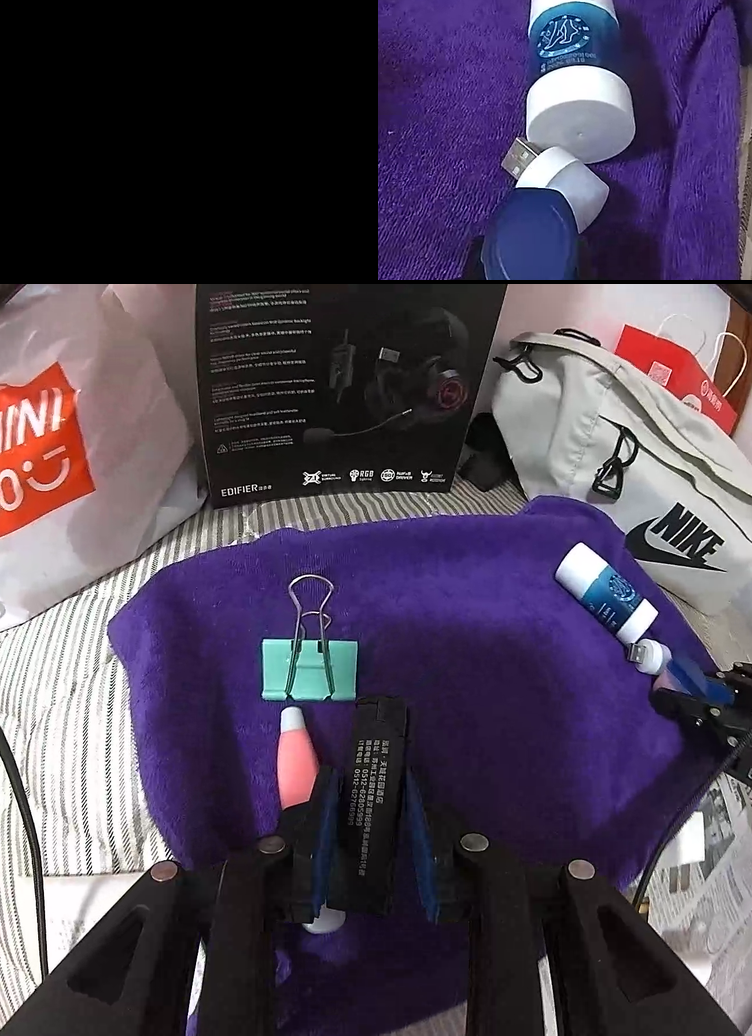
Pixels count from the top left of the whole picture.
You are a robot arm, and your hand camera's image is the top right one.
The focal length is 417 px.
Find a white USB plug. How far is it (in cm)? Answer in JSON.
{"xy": [555, 176], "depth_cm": 12.0}
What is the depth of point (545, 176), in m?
0.120
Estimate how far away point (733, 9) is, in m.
0.153
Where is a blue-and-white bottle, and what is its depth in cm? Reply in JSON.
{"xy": [575, 68], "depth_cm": 12.7}
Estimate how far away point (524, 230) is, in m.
0.099
